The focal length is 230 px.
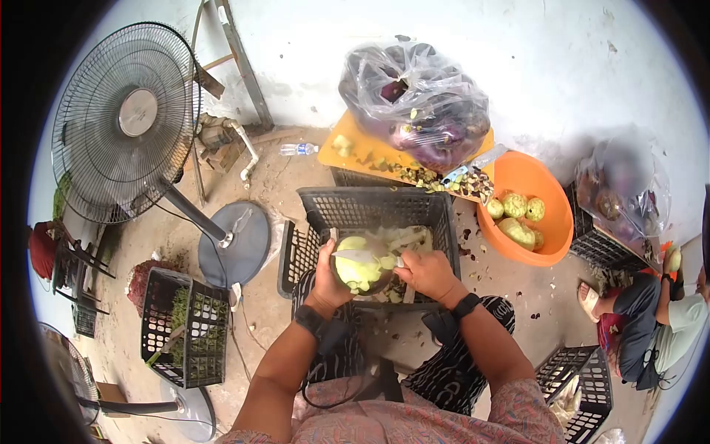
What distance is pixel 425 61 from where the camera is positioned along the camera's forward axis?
0.51 meters

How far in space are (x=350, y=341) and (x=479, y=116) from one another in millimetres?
652

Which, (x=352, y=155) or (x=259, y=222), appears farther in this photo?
(x=259, y=222)

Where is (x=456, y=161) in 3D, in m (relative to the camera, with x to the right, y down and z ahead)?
(0.247, -0.224, 0.638)

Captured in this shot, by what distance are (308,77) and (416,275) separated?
106.8 cm

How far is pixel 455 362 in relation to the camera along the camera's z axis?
0.34 metres

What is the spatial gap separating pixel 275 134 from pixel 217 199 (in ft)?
1.69

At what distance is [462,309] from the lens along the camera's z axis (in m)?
0.34

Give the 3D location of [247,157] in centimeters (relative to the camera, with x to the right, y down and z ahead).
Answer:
(-73.9, -45.0, 111.4)

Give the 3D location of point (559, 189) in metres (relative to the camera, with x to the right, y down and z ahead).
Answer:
(0.848, -0.212, 0.780)

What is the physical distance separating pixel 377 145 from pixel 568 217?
2.858 ft

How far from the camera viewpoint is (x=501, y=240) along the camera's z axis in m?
0.70

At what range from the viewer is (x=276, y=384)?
268 mm

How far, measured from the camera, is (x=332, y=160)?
716mm

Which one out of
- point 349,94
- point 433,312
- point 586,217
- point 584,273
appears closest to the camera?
point 433,312

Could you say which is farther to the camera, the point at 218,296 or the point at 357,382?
the point at 218,296

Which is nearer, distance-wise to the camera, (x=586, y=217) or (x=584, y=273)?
(x=586, y=217)

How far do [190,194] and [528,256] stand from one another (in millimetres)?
1741

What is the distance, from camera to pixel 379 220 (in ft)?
2.93

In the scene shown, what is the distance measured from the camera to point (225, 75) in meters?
0.85

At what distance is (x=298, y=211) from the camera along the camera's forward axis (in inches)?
37.43

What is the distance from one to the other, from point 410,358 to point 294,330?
21.14 inches

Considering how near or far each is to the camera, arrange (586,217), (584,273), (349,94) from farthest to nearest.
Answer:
(584,273) > (586,217) > (349,94)
